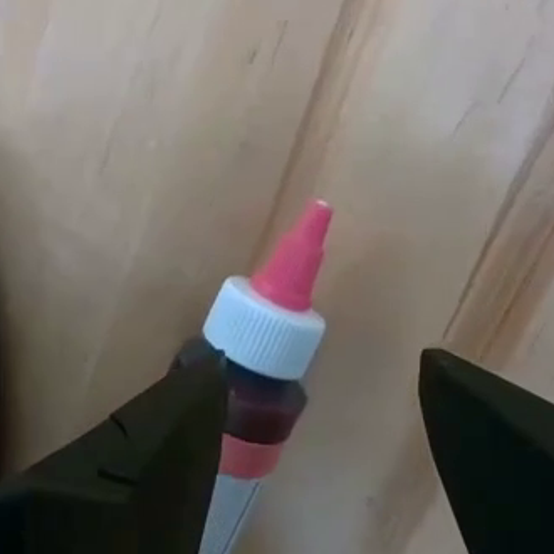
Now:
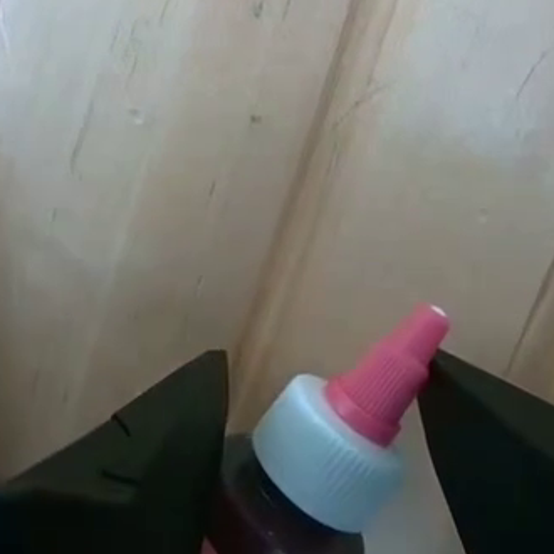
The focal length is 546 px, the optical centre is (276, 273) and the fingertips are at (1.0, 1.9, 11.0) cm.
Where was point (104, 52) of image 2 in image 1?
[126, 88]
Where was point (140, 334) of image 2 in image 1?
[149, 312]
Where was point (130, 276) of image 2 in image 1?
[143, 266]
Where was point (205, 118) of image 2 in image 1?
[207, 141]
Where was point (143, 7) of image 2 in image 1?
[159, 53]
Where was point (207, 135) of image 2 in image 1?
[208, 154]
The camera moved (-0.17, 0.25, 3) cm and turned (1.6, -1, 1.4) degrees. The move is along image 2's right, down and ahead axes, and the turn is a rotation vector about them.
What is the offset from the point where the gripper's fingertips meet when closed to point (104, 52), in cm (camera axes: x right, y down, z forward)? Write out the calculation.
Match in image 1: (126, 88)
Lens distortion: small
Without the rotation = (126, 88) rotated by (-1.6, 1, -1.4) degrees = (133, 109)
Shift in y = 109 − 52 = 57 px
Pixels from centre = 109 − 273 = -164 px
Depth = (focal length × move down − pixels from centre × move ahead) ÷ shift = (546 × 0.25 − (-164) × 3) ÷ 57 = (136.5 − (-492)) ÷ 57 = 628.5 ÷ 57 = 11.0 cm
Right of the camera = (x − centre x) × depth ÷ focal length = (104 − 276) × 11.0 ÷ 546 = -3.5 cm
Down from the camera = (y − centre y) × depth ÷ focal length = (52 − 273) × 11.0 ÷ 546 = -4.5 cm
Offset = (right, down, depth) − fingertips = (-3.5, -4.5, 11.0) − (1.0, 1.9, 11.0) = (-4.5, -6.4, 0.0) cm
Would closing now pinch that exact spot? no
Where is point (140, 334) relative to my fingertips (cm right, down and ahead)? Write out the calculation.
Match in image 1: (149, 312)
Lens distortion: small
Without the rotation = (149, 312) rotated by (-1.6, 1, -1.4) degrees = (160, 330)
Shift in x = 160 − 140 = 20 px
Pixels from centre = 160 − 276 = -116 px
Depth = (focal length × move right − pixels from centre × move ahead) ÷ shift = (546 × (-0.17) − (-116) × 3) ÷ 20 = (-92.82 − (-348)) ÷ 20 = 255.18 ÷ 20 = 12.8 cm
Right of the camera = (x − centre x) × depth ÷ focal length = (140 − 276) × 12.8 ÷ 546 = -3.2 cm
Down from the camera = (y − centre y) × depth ÷ focal length = (334 − 273) × 12.8 ÷ 546 = 1.4 cm
Offset = (right, down, depth) − fingertips = (-3.2, 1.4, 12.8) − (1.0, 1.9, 11.0) = (-4.2, -0.5, 1.8) cm
Would closing now pinch that exact spot? no
